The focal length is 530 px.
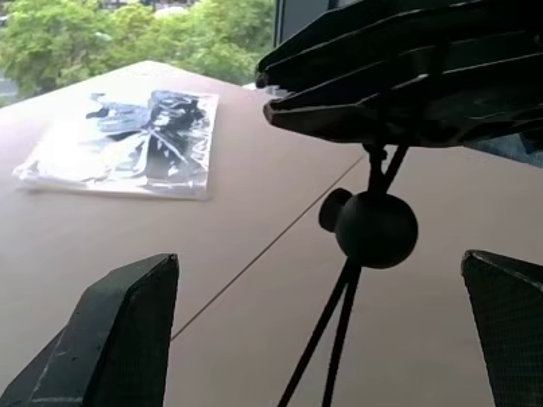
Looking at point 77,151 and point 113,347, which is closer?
point 113,347

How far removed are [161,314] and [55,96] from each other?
598 millimetres

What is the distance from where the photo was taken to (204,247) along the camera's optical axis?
40.8cm

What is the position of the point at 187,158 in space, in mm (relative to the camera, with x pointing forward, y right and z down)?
(521, -81, -44)

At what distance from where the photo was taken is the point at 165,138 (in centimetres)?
55.2

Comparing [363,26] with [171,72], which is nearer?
[363,26]

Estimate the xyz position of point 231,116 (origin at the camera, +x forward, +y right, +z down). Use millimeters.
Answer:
(615, -46, -99)

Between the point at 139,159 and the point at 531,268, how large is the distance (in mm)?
460

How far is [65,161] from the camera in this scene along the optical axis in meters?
0.498

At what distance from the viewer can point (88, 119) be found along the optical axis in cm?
57.5

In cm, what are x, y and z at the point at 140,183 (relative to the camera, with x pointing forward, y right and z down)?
(47.6, -11.6, -1.7)

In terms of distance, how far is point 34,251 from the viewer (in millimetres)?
386

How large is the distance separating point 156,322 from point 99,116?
0.540 meters

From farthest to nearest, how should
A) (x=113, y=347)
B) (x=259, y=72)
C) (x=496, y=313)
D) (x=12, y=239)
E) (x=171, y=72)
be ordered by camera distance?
(x=171, y=72) > (x=12, y=239) > (x=259, y=72) > (x=496, y=313) > (x=113, y=347)

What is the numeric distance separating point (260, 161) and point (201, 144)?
2.54 inches

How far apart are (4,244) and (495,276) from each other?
0.379 meters

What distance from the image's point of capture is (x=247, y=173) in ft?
1.673

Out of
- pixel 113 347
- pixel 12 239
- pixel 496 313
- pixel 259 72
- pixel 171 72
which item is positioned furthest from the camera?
pixel 171 72

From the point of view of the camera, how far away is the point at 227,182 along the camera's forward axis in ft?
1.613

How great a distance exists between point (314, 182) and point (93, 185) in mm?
200

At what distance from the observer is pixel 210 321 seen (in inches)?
13.42

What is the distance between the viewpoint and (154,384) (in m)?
0.081
